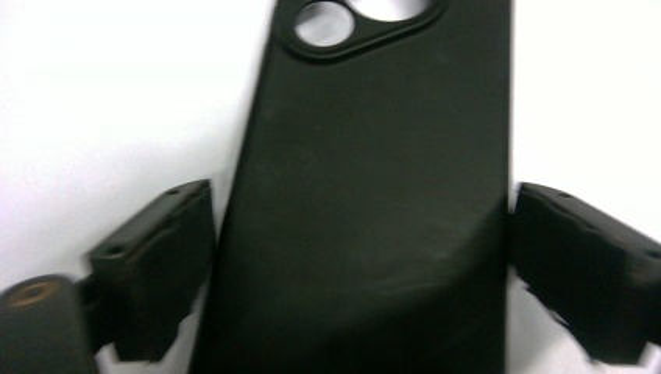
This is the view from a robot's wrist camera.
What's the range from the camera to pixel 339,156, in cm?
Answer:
Its depth is about 8.9 centimeters.
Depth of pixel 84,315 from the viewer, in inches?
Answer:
Pixel 84,315 sits about 2.1 inches away.
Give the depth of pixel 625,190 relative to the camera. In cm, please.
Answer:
I'd say 10.1 centimeters.
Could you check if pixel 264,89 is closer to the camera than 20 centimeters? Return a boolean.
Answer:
True
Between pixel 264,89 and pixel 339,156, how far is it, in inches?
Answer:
1.1 inches or so.
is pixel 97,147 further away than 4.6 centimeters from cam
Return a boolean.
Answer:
True
